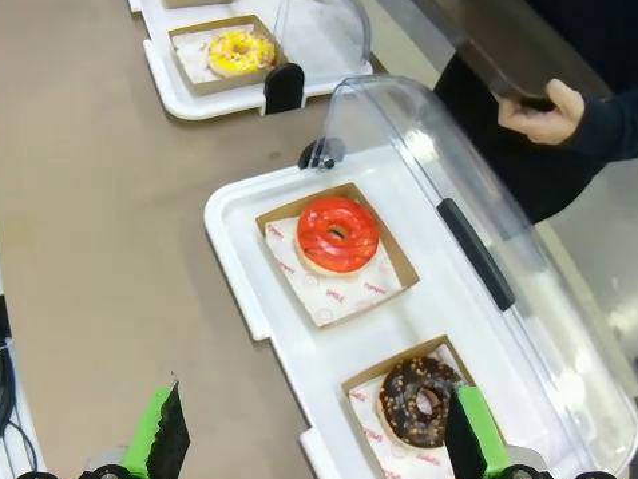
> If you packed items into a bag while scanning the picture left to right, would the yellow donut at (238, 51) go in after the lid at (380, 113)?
No.
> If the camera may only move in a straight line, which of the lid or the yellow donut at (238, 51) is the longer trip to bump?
The yellow donut.
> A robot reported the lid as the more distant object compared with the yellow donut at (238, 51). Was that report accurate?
No.
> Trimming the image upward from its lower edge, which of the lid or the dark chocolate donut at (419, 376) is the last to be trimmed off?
The lid.
